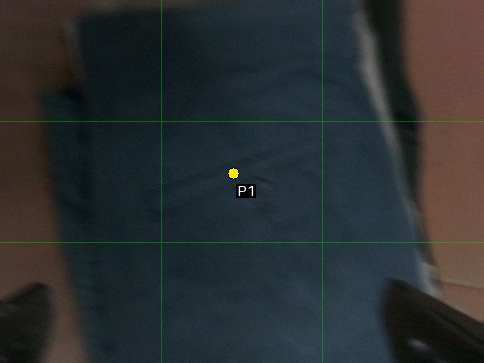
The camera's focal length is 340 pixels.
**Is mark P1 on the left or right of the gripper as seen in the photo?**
right

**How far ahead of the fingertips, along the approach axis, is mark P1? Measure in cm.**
12.9

